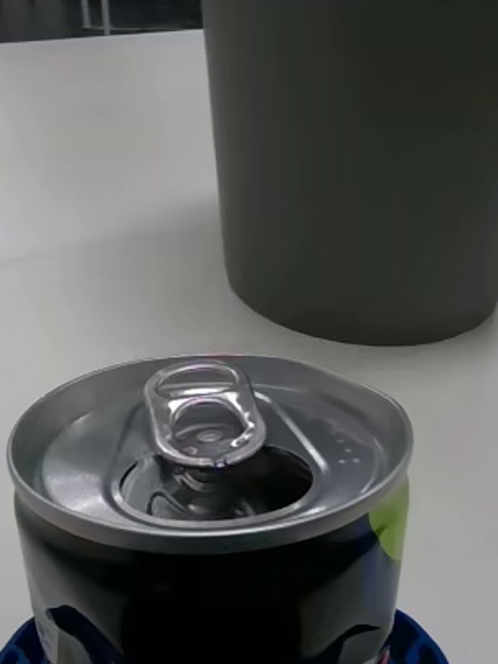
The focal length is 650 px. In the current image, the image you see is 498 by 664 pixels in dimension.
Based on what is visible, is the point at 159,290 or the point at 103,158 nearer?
the point at 159,290

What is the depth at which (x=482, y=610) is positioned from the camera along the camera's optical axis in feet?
0.65

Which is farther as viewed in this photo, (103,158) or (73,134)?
(73,134)

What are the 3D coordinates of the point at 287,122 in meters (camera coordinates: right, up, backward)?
(0.016, 0.084, -0.274)

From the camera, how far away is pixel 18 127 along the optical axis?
587 mm

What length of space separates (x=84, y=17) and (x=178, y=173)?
4.75 metres

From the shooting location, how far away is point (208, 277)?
1.234 ft

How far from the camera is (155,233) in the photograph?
0.42 meters

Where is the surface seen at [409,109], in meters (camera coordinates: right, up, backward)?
(0.061, 0.083, -0.256)

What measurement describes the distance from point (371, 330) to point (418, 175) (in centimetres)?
7.8

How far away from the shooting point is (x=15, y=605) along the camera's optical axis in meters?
0.19

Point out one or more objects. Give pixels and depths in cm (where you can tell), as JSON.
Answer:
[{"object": "can", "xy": [211, 661]}, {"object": "gray bin", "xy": [394, 84], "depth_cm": 25.1}]

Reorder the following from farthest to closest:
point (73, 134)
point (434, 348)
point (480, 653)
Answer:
point (73, 134)
point (434, 348)
point (480, 653)

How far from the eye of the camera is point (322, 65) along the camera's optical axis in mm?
254

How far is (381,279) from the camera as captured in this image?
0.30 meters

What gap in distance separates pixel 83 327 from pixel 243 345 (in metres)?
0.08

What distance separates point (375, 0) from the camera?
0.23m

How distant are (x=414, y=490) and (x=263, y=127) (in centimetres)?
16.1
